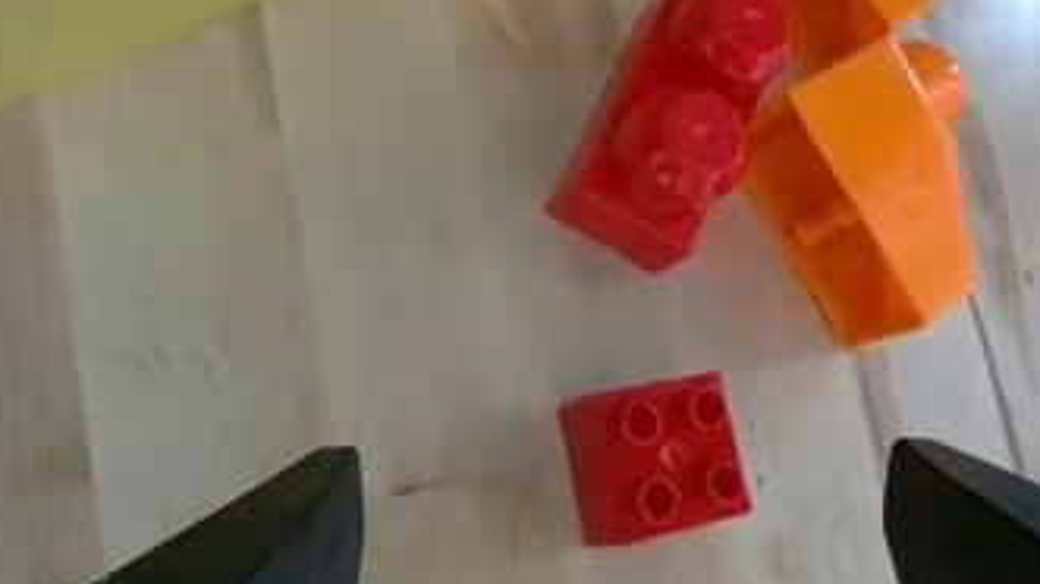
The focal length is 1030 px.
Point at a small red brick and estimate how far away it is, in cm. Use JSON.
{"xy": [648, 456], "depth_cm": 21.3}
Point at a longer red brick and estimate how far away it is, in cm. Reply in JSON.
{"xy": [664, 164], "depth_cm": 21.2}
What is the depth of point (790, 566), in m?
0.240
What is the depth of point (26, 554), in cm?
18.5
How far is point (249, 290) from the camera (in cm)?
20.9
